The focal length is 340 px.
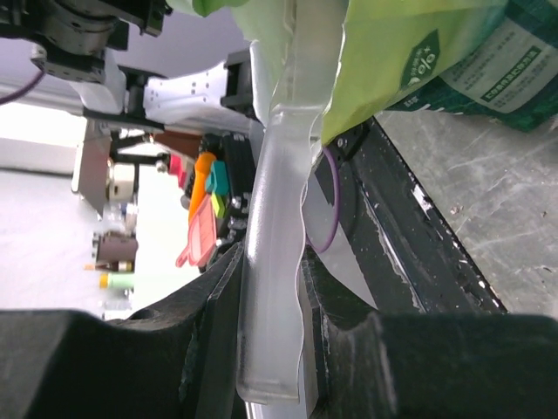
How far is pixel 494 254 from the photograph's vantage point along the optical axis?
260mm

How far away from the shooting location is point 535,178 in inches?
9.41

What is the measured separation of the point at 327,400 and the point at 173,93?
507 mm

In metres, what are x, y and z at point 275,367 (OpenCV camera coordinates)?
(-0.004, 0.054, 0.115)

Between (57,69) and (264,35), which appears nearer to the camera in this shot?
(264,35)

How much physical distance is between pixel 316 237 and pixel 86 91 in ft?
1.177

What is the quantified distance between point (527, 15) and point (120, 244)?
2.571 meters

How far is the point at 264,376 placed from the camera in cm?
11.4

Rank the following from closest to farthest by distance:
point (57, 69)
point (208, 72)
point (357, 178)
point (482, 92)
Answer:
point (482, 92), point (57, 69), point (357, 178), point (208, 72)

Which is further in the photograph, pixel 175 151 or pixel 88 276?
pixel 88 276

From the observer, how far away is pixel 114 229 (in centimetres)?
261.6

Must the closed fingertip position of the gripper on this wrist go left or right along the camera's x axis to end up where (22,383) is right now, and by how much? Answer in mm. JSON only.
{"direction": "left", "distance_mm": 18}

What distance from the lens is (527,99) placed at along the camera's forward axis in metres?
0.218

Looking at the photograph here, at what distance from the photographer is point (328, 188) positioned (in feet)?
1.547

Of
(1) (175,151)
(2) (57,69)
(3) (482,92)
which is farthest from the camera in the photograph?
(1) (175,151)

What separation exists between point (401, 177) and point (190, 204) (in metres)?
0.601

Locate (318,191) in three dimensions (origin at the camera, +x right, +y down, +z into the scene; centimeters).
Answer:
(4.8, -2.3, 49.6)

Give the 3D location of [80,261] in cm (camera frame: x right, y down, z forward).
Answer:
(-146.3, 38.4, 243.1)

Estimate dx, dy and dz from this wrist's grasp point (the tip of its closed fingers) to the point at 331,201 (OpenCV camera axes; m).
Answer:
(0.067, -0.027, 0.312)

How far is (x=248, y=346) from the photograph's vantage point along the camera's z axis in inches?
4.59

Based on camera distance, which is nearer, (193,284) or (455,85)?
(193,284)

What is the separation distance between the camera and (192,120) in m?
0.760

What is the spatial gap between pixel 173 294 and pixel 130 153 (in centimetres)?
143.5

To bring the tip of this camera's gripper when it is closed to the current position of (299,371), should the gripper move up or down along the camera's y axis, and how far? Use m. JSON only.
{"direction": "down", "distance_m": 0.038}

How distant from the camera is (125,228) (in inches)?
101.10

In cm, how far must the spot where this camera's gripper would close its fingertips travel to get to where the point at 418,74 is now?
13.1

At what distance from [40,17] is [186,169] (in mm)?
711
